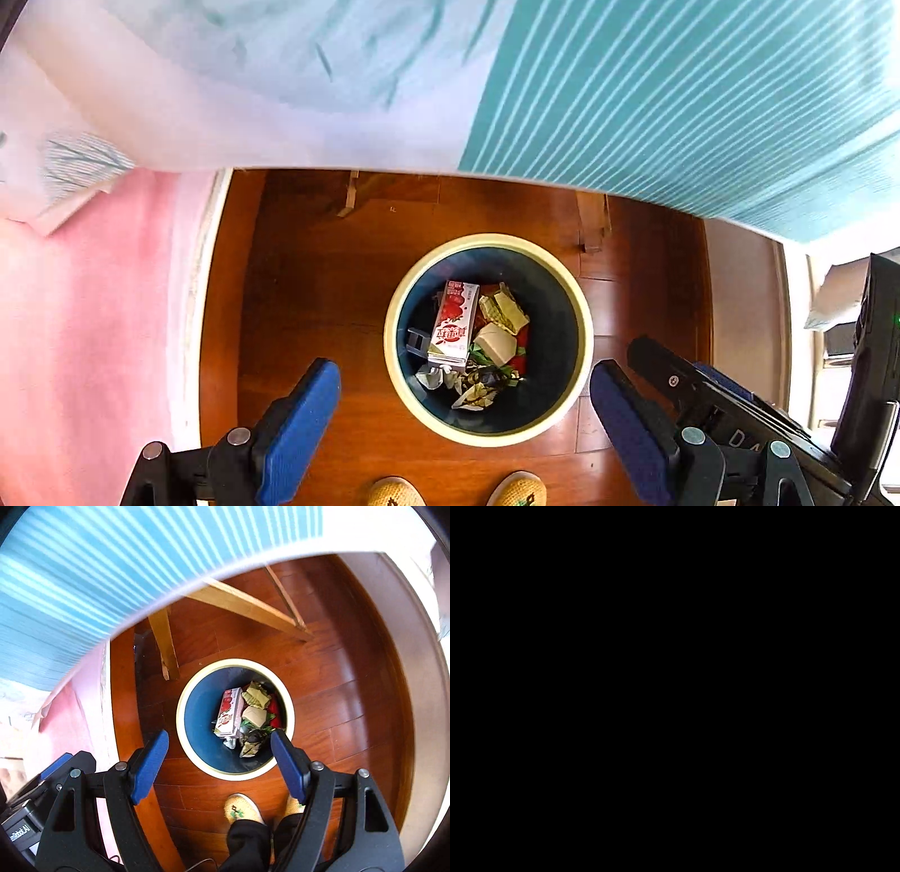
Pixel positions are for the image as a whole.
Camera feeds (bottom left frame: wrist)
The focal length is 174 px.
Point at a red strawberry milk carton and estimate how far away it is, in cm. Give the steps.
Position in the image: (229, 716)
Edges: (225, 739), (233, 688)
Size in the image = sqrt((233 - 225)^2 + (739 - 688)^2) = 52 px
Physical size ≈ 13.2 cm
Distance from the camera = focal length * physical size / size in the image = 174 * 13.2 / 52 = 44.2 cm
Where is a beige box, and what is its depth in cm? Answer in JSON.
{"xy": [254, 716], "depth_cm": 40.9}
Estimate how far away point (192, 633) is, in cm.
65.8
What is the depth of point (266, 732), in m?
0.40
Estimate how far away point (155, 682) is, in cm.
68.0
